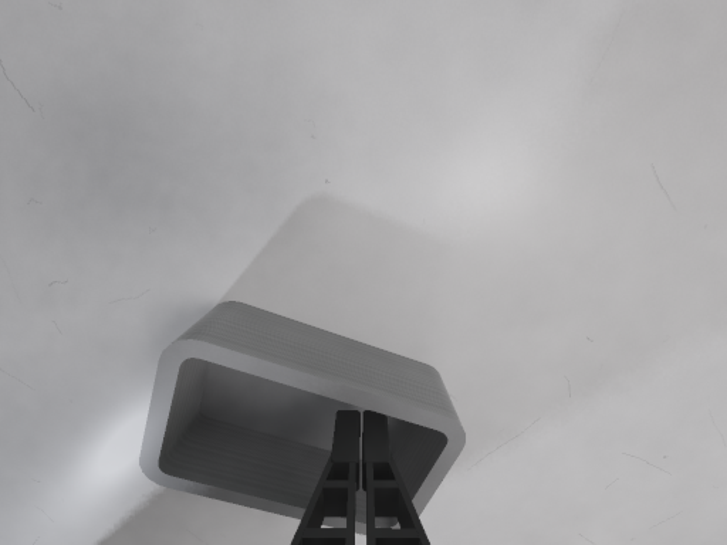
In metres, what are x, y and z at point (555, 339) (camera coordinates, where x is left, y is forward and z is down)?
(-0.093, 0.131, 0.032)

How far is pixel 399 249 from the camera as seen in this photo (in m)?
0.12

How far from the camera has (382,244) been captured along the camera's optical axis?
11.6cm

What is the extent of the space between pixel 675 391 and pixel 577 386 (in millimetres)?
52

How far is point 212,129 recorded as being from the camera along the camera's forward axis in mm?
102

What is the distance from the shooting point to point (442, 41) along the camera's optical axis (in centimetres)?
9.5

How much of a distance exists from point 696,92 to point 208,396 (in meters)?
0.24

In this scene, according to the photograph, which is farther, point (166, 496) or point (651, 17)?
point (166, 496)

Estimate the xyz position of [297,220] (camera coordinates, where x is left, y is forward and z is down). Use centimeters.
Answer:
(2.7, 11.2, -2.1)

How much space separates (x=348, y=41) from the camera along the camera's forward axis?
95 millimetres

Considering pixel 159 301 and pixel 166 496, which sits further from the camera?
pixel 166 496

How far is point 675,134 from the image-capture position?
0.10 m

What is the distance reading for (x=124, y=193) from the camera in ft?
0.35

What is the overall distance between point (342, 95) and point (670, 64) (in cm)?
11.8

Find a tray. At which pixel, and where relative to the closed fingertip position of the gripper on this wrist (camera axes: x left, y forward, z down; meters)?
(281,425), offset (0.041, 0.023, 0.013)

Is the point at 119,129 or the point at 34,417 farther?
the point at 34,417

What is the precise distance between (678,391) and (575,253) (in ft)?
0.34

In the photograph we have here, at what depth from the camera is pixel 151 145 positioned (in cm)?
10.3
